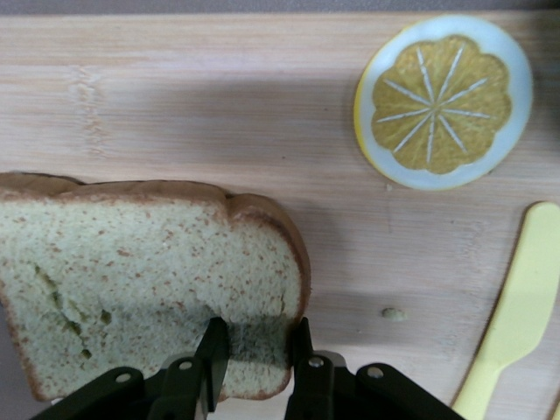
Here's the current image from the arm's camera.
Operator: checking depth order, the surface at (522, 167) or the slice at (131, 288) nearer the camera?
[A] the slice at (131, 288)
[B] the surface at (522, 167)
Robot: [B]
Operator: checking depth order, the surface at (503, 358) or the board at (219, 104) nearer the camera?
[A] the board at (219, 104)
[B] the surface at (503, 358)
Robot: [A]
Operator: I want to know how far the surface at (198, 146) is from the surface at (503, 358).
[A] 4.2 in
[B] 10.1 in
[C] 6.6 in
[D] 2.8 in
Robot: [C]
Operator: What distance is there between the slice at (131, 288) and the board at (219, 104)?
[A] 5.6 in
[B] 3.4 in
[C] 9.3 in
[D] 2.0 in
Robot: [B]
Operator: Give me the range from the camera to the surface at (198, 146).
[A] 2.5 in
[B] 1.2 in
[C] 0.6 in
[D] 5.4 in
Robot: [D]
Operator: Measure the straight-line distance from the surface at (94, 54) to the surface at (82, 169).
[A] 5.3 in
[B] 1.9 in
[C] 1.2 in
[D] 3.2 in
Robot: [B]
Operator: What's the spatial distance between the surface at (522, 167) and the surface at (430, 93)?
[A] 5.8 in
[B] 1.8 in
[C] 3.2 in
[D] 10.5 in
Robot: [B]
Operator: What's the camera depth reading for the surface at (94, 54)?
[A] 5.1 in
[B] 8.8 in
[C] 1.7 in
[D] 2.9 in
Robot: [A]
